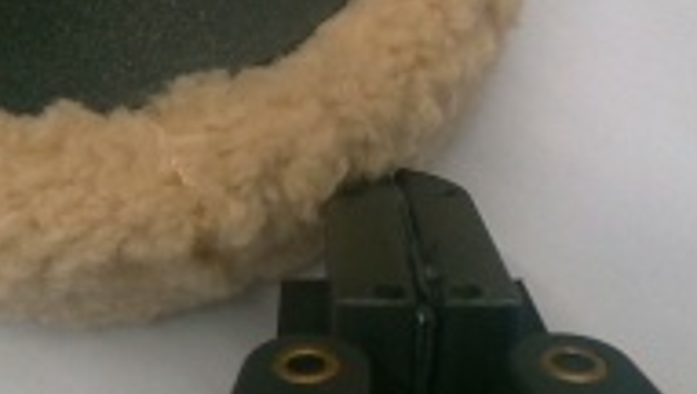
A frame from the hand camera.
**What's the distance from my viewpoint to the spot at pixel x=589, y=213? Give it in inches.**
4.9

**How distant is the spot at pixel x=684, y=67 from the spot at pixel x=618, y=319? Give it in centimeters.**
5.0

